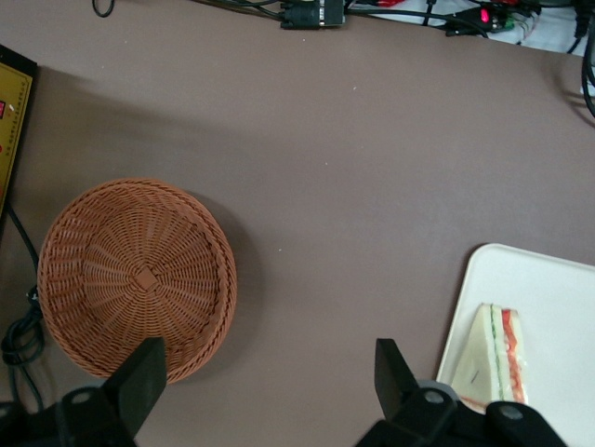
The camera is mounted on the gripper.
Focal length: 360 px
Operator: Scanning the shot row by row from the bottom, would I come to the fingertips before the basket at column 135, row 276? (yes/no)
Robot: yes
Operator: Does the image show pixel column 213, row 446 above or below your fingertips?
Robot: below
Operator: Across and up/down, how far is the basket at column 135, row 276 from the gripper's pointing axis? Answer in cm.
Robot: left by 23.3 and down by 8.1
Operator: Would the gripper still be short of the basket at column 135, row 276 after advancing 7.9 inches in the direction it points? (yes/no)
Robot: yes
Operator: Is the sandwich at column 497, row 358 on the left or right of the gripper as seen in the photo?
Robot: right
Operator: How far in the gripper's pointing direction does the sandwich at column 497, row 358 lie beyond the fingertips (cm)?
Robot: 25.5
